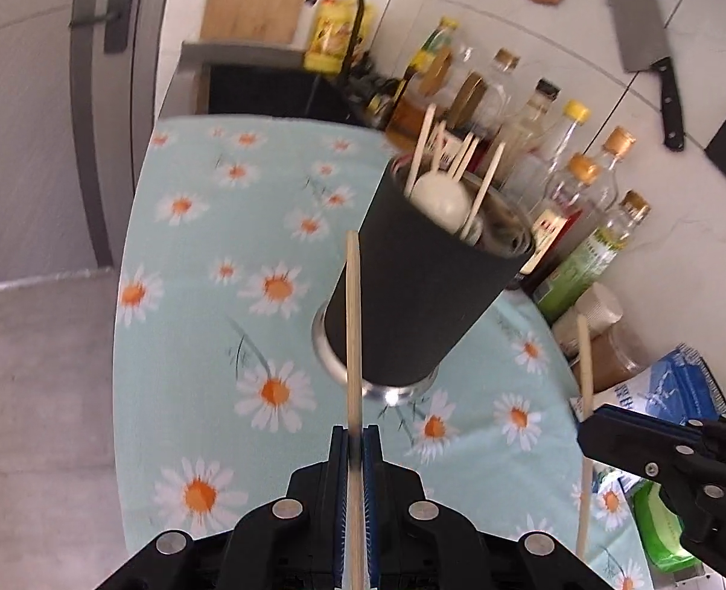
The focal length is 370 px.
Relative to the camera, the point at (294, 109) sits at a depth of 0.96 metres.
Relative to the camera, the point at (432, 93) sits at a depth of 0.57 metres.
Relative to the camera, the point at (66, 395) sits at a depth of 0.92 metres.
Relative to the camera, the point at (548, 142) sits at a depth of 0.42 metres.
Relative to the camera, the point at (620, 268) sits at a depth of 0.39 metres.
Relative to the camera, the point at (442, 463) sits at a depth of 0.27 metres.
